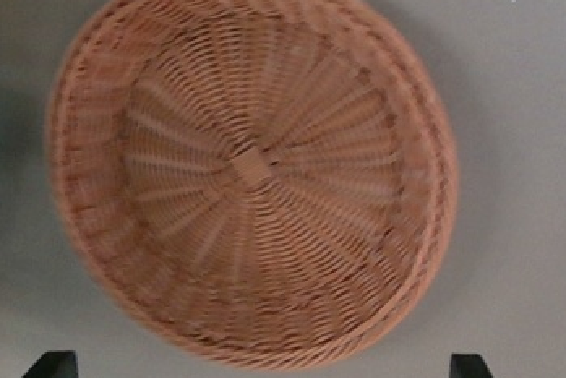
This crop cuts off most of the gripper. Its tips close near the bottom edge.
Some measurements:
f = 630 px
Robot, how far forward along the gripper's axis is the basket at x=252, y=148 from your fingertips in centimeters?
around 30.9 cm
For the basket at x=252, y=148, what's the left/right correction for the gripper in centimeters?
left by 3.3 cm
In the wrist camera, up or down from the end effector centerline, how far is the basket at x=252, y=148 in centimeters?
up by 1.1 cm
